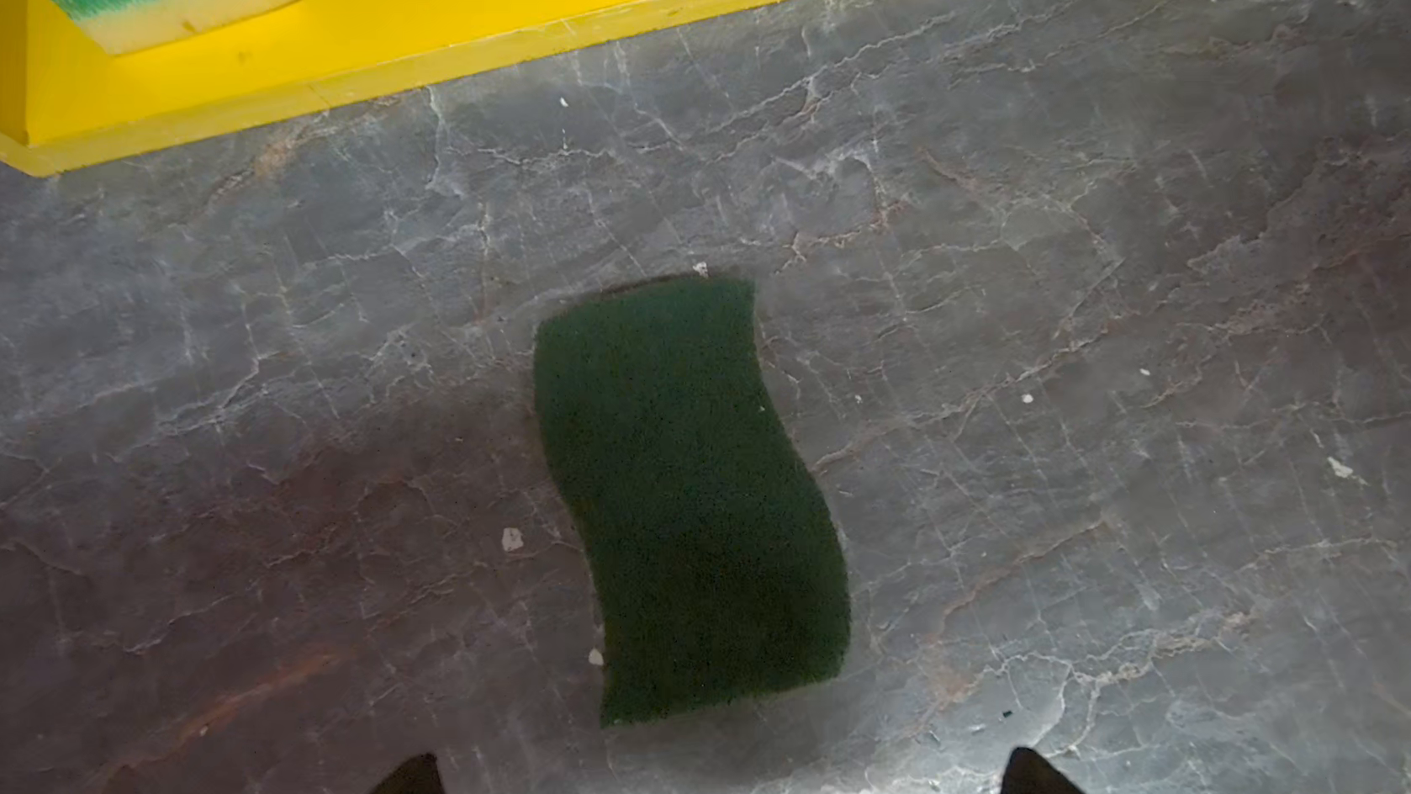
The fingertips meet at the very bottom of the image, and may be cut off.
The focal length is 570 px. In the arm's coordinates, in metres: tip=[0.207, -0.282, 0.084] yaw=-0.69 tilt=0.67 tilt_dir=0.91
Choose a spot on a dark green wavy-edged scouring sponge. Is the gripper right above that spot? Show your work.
Dark green wavy-edged scouring sponge: at (684, 479)
Going straight down, the gripper lands at: (727, 695)
Gap right in the image ≈ -0.011 m
Gap up in the image ≈ 0.057 m
Image right, in the arm's axes = (cos(yaw), sin(yaw)) = (cos(-0.69), sin(-0.69)) = (0.771, -0.637)
Image up, in the arm's axes = (-sin(yaw), cos(yaw)) = (0.637, 0.771)
Move = gap right × image right + gap up × image up = -0.011 × (0.771, -0.637) + 0.057 × (0.637, 0.771) = (0.028, 0.051) m
Goal = tip + move = (0.207, -0.282) + (0.028, 0.051) = (0.235, -0.231) m
Distance to move = √(0.028² + 0.051²) = 0.058 m
Lined up (within 0.02 m)? 0.058 ≥ 0.02, so no
